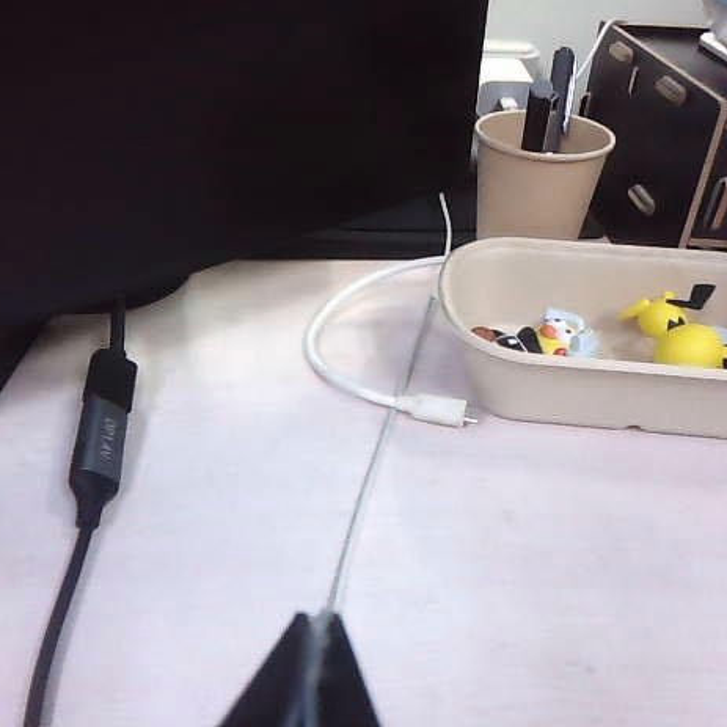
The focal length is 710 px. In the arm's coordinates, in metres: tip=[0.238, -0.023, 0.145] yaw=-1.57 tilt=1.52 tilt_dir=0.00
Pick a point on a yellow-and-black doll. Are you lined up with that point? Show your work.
Yellow-and-black doll: pixel (691, 339)
Spot straight below the gripper: below the picture
Offset right in the picture ≈ 0.156 m
Offset up in the picture ≈ 0.237 m
Picture right, in the arm's axes = (cos(yaw), sin(yaw)) = (cos(-1.57), sin(-1.57)) = (0.001, -1.000)
Picture up, in the arm's axes = (-sin(yaw), cos(yaw)) = (1.000, 0.001)
Move = offset right * picture right + offset up * picture up = 0.156 * (0.001, -1.000) + 0.237 * (1.000, 0.001) = (0.237, -0.156) m
New position = tip + move = (0.238, -0.023) + (0.237, -0.156) = (0.475, -0.179) m
Distance to move = sqrt(0.237^2 + (-0.156)^2) = 0.284 m
Lined up (within 0.02 m)? 0.284 >= 0.02, so no
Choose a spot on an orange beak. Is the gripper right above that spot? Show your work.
Orange beak: pixel (551, 330)
Spot straight below the gripper: below the picture
Offset right in the picture ≈ 0.088 m
Offset up in the picture ≈ 0.237 m
Picture right, in the arm's axes = (cos(yaw), sin(yaw)) = (cos(-1.57), sin(-1.57)) = (0.001, -1.000)
Picture up, in the arm's axes = (-sin(yaw), cos(yaw)) = (1.000, 0.001)
Move = offset right * picture right + offset up * picture up = 0.088 * (0.001, -1.000) + 0.237 * (1.000, 0.001) = (0.237, -0.088) m
New position = tip + move = (0.238, -0.023) + (0.237, -0.088) = (0.475, -0.111) m
Distance to move = sqrt(0.237^2 + (-0.088)^2) = 0.253 m
Lined up (within 0.02 m)? 0.253 >= 0.02, so no
